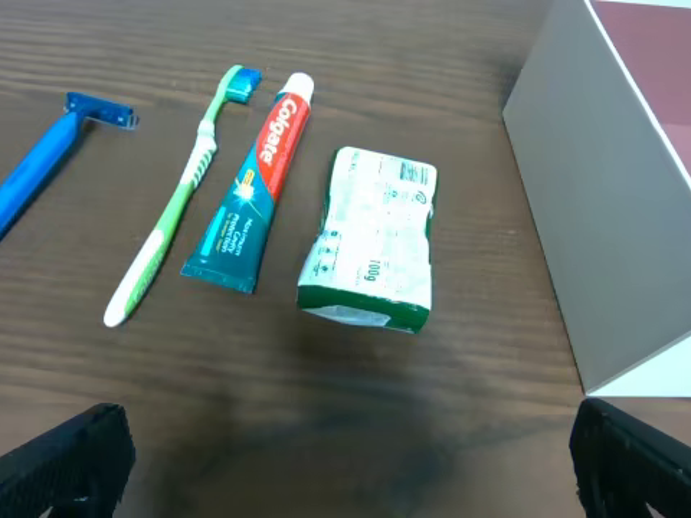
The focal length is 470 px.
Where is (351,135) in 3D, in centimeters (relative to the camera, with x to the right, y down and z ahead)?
(0.4, -7.5, 28.5)

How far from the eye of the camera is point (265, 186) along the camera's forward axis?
0.24 meters

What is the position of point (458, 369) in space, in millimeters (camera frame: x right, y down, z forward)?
(50, 49, 209)

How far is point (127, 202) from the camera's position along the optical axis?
0.792ft

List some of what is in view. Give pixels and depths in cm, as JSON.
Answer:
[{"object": "green toothbrush", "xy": [172, 222], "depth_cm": 22.9}, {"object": "toothpaste tube", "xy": [252, 189], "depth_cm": 23.4}, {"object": "green-white packet", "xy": [369, 238], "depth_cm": 20.7}, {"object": "blue razor", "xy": [22, 179], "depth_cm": 22.7}]

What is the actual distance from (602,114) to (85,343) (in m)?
0.24

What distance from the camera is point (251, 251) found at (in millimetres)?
222

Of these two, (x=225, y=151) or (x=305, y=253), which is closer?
(x=305, y=253)

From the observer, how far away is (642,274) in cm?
17.1

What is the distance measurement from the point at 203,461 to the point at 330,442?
0.162 feet

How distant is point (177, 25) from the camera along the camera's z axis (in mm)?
331

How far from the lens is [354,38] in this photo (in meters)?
0.34

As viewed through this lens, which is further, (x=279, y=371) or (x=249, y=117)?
(x=249, y=117)

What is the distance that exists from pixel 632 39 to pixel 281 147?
21.2cm

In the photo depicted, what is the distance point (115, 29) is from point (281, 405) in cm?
28.9

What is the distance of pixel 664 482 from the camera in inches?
2.71

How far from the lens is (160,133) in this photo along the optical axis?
271 millimetres

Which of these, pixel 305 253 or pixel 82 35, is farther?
pixel 82 35
